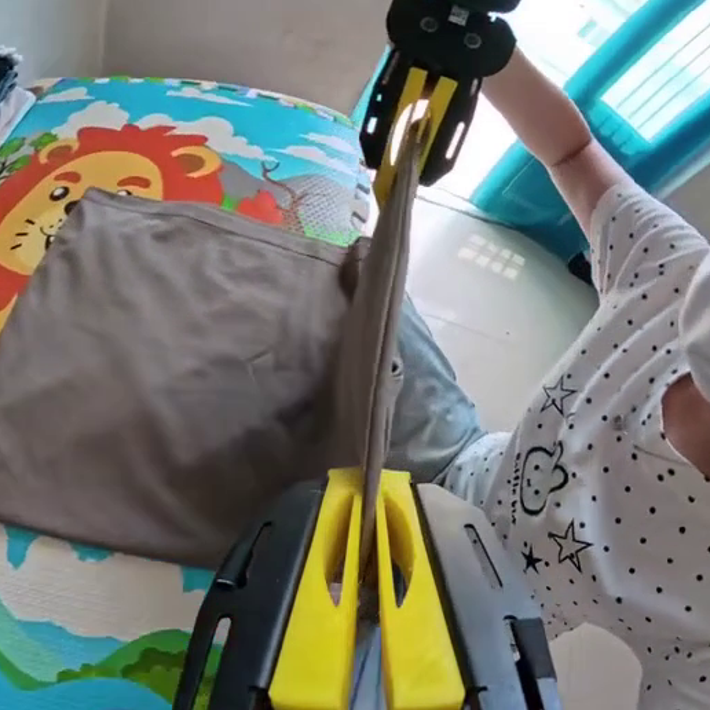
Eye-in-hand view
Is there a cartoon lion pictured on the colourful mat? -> yes
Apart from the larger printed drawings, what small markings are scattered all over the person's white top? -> black dots
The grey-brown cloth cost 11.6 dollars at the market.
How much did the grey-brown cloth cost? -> 11.6 dollars
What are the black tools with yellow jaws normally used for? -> gripping and holding things
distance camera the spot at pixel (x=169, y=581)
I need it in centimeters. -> Roughly 35.7 centimetres
